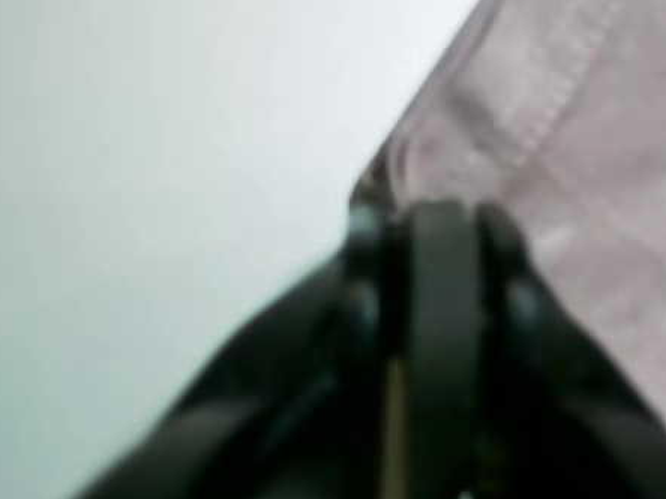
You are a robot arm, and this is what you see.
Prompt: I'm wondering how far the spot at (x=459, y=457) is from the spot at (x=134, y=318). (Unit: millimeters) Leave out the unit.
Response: 59

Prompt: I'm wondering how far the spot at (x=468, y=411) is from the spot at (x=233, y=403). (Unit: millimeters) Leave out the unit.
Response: 32

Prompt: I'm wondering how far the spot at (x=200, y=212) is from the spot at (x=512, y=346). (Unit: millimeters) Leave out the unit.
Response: 63

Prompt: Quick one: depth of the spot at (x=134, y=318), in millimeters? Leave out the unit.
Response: 131

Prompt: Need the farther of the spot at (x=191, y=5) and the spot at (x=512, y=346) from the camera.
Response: spot at (x=191, y=5)

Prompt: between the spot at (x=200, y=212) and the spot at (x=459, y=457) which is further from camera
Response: spot at (x=200, y=212)

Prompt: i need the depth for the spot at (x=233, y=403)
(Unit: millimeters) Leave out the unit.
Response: 83

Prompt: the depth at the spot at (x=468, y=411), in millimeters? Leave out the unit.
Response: 99

